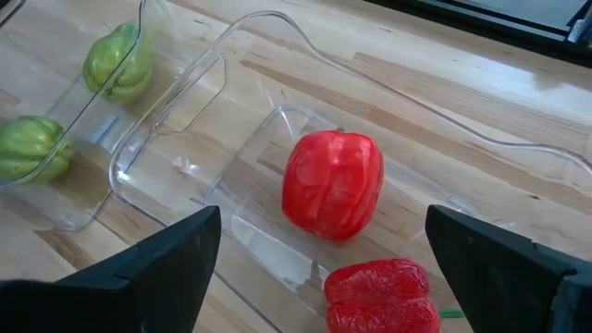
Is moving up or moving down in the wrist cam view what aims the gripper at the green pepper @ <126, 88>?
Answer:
up
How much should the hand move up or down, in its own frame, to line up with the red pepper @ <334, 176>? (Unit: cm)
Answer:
down 2 cm
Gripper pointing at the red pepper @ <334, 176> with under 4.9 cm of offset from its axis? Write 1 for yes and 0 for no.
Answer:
1
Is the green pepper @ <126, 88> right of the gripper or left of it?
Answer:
left
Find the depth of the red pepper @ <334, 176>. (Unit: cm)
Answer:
21 cm
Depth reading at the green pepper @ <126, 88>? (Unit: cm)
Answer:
30 cm
